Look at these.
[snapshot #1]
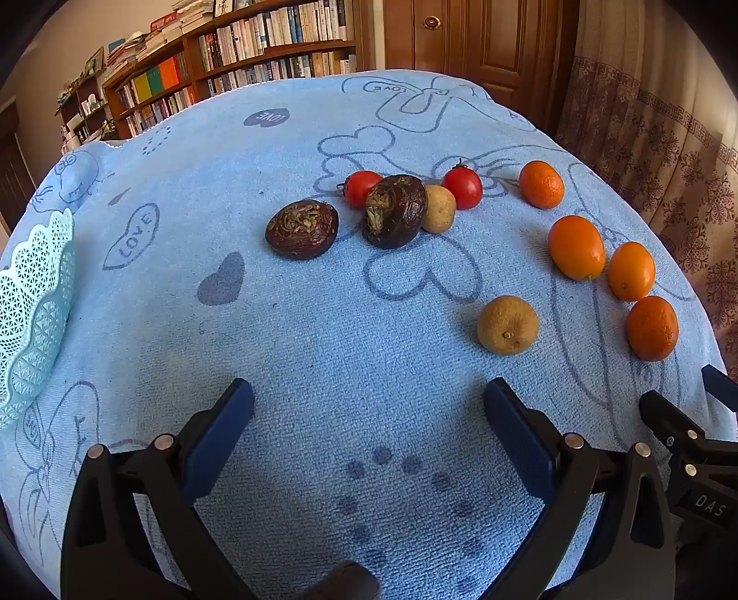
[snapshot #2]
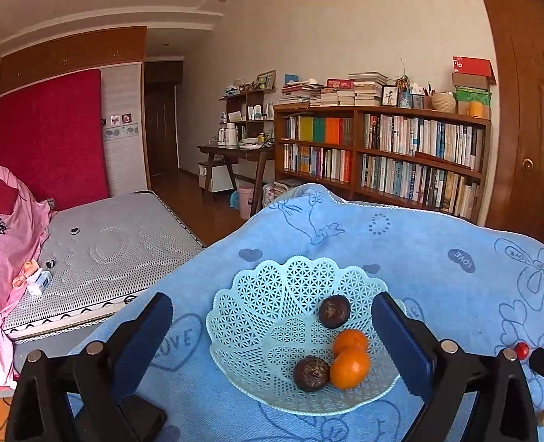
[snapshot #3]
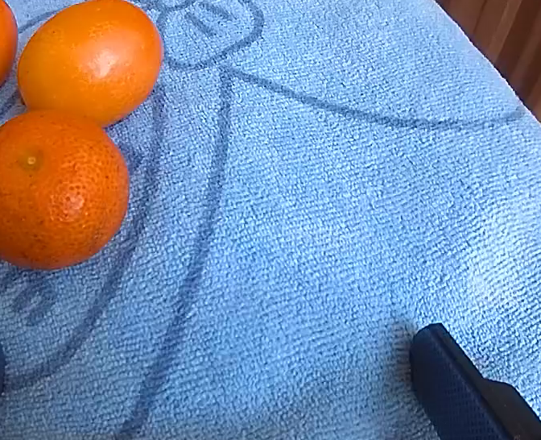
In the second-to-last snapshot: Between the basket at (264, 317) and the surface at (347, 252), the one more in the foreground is the basket at (264, 317).
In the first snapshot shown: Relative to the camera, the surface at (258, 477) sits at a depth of 0.088 m.
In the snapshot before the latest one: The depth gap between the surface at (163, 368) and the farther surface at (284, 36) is 1.731 m.
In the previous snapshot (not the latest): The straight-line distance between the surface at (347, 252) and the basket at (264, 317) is 0.214 m.
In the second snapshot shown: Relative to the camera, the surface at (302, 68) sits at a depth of 1.879 m.
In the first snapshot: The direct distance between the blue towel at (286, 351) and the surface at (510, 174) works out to 0.228 m.
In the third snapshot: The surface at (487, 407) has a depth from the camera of 0.079 m.
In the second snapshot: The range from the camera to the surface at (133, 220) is 1.531 m.
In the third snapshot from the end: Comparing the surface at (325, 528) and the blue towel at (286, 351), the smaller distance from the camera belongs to the surface at (325, 528).
